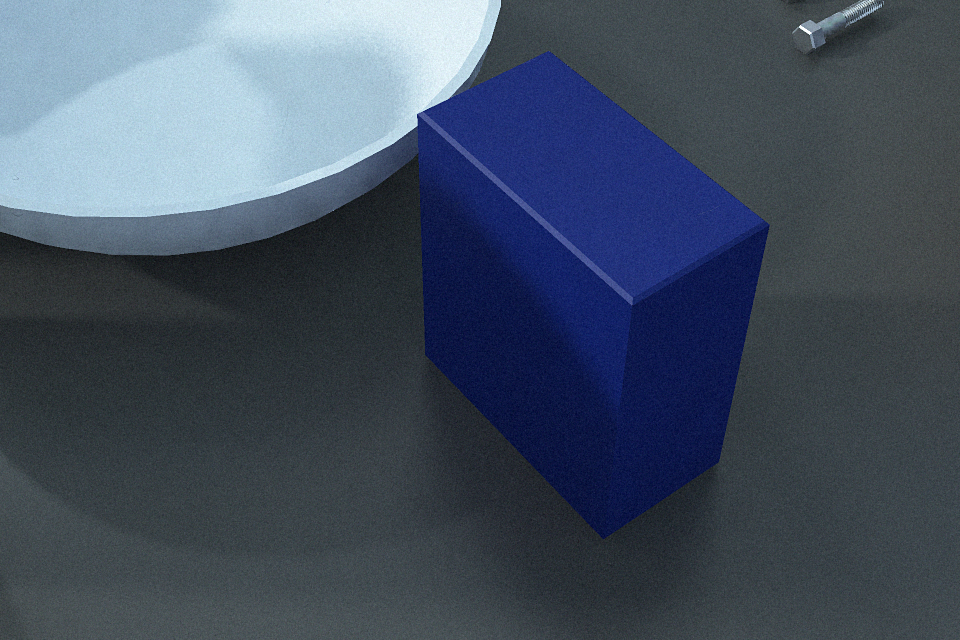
What is the distance between the bolt near (829, 26) and the box near (583, 286), measured point to point? -> 0.187 metres
hey which is further back, the box near (583, 286) or the point at (959, 108) -> the point at (959, 108)
The point at (596, 146) nearer to the lens than the point at (633, 94)? (Y/N) -> Y
Which sits closer to the camera, the point at (757, 331) or the bolt near (829, 26), in this frame? -> the point at (757, 331)
farther from camera: the point at (238, 95) than the point at (865, 345)? (Y/N) -> Y
Could you work out the distance between the point at (633, 94) and the point at (238, 95)? -> 0.107 metres
Range to the point at (578, 303)? -> 0.264 metres
